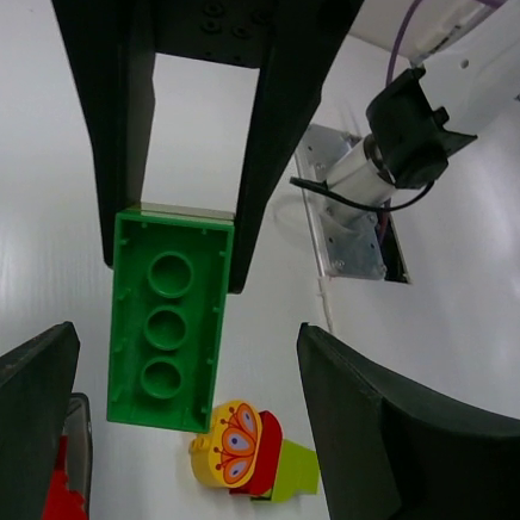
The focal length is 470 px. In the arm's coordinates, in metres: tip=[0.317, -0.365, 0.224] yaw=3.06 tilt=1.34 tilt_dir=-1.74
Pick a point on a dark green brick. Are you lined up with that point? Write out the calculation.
Dark green brick: pixel (168, 327)
Spot straight below the gripper: (186, 337)
Gap right in the picture ≈ -0.009 m
Gap up in the picture ≈ -0.002 m
Picture right, in the arm's axes = (cos(yaw), sin(yaw)) = (cos(3.06), sin(3.06)) = (-0.997, 0.082)
Picture up, in the arm's axes = (-sin(yaw), cos(yaw)) = (-0.082, -0.997)
Move = gap right × picture right + gap up × picture up = -0.009 × (-0.997, 0.082) + (-0.002) × (-0.082, -0.997) = (0.009, 0.001) m
Target = tip + move = (0.317, -0.365) + (0.009, 0.001) = (0.326, -0.364) m
Length of the move = √(0.009² + 0.001²) = 0.009 m
Lined up (within 0.02 m)? 0.009 < 0.02, so yes
